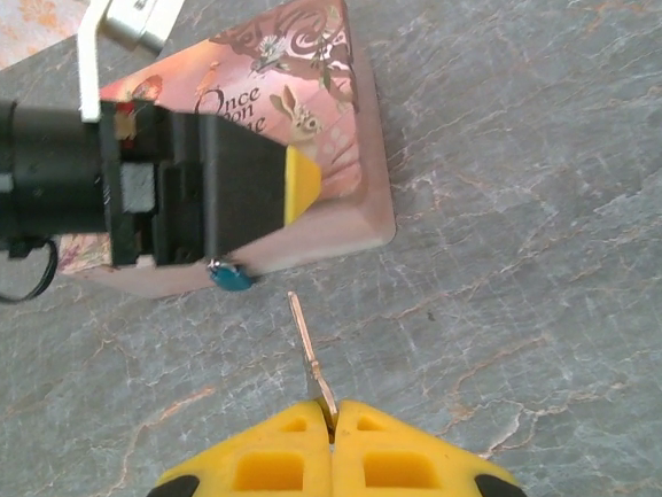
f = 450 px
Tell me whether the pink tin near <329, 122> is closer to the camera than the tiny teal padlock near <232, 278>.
yes
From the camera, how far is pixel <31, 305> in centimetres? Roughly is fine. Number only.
47
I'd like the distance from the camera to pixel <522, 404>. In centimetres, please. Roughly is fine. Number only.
26
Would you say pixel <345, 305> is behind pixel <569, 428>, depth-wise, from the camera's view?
yes
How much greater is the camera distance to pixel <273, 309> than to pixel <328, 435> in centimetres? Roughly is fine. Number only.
27
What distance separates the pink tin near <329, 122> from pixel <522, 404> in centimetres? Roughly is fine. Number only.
20
